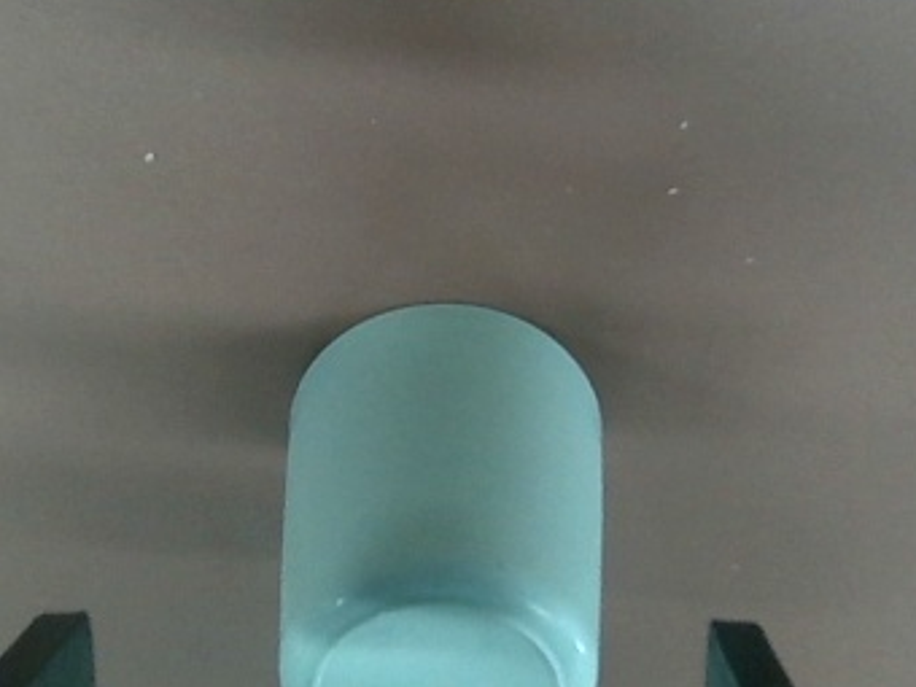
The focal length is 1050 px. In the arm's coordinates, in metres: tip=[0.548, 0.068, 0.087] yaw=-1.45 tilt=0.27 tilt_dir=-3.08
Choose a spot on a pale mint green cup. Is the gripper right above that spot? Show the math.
Pale mint green cup: pixel (445, 456)
Where the gripper would land: (412, 613)
Offset right in the picture ≈ 0.005 m
Offset up in the picture ≈ 0.008 m
Picture right, in the arm's axes = (cos(yaw), sin(yaw)) = (cos(-1.45), sin(-1.45)) = (0.121, -0.993)
Picture up, in the arm's axes = (-sin(yaw), cos(yaw)) = (0.993, 0.121)
Move = offset right * picture right + offset up * picture up = 0.005 * (0.121, -0.993) + 0.008 * (0.993, 0.121) = (0.009, -0.004) m
New position = tip + move = (0.548, 0.068) + (0.009, -0.004) = (0.557, 0.064) m
Length of the move = sqrt(0.009^2 + (-0.004)^2) = 0.010 m
Lined up (within 0.02 m)? 0.010 < 0.02, so yes
